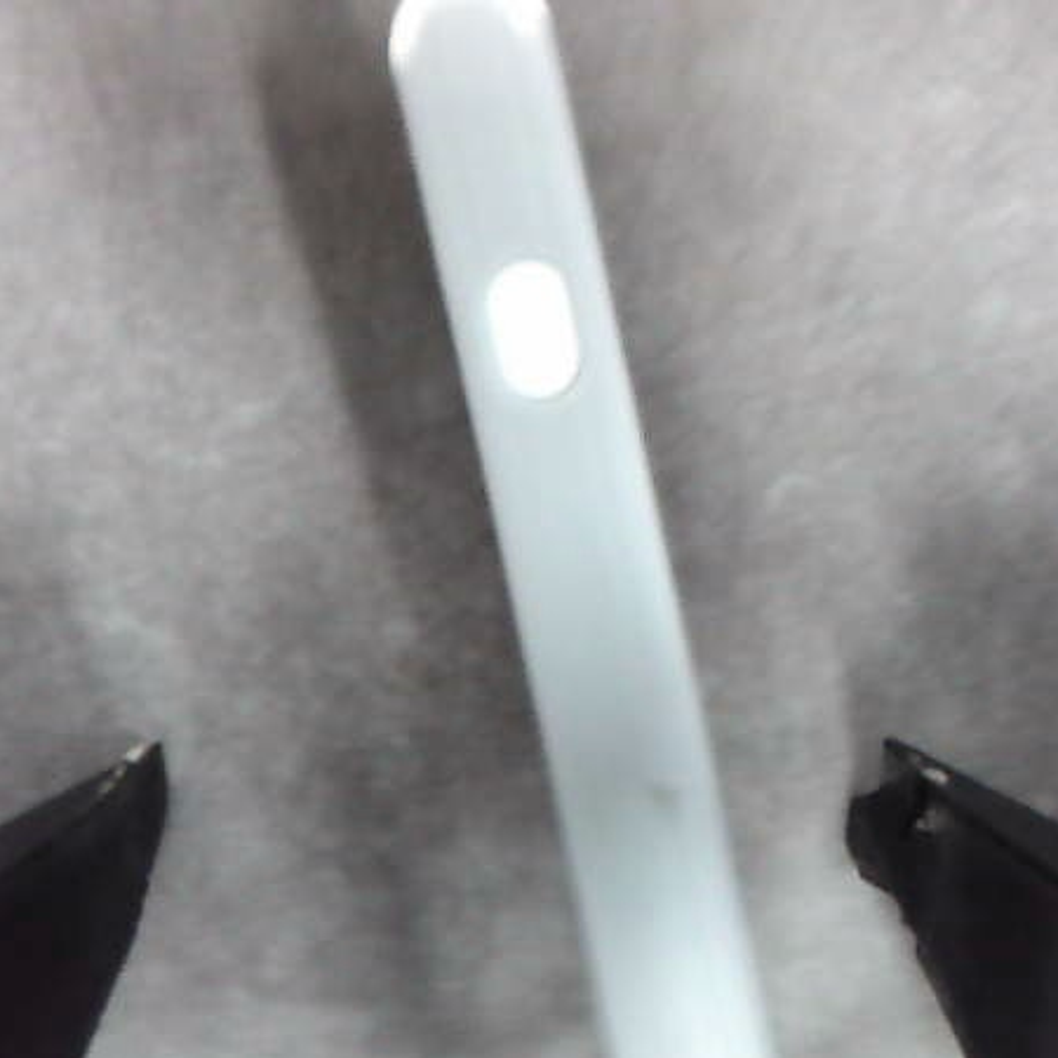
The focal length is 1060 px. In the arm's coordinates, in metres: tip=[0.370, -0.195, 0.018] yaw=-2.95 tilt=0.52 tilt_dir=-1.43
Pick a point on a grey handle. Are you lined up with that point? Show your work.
Grey handle: at (572, 591)
Where the gripper would land: (519, 779)
Offset right in the image ~ 0.005 m
Offset up in the image ~ 0.022 m
Image right, in the arm's axes = (cos(yaw), sin(yaw)) = (cos(-2.95), sin(-2.95)) = (-0.982, -0.190)
Image up, in the arm's axes = (-sin(yaw), cos(yaw)) = (0.190, -0.982)
Move = offset right * image right + offset up * image up = 0.005 * (-0.982, -0.190) + 0.022 * (0.190, -0.982) = (-0.001, -0.023) m
Target = tip + move = (0.370, -0.195) + (-0.001, -0.023) = (0.369, -0.218) m
Length of the move = sqrt((-0.001)**2 + (-0.023)**2) = 0.023 m
Lined up (within 0.02 m)? 0.023 >= 0.02, so no
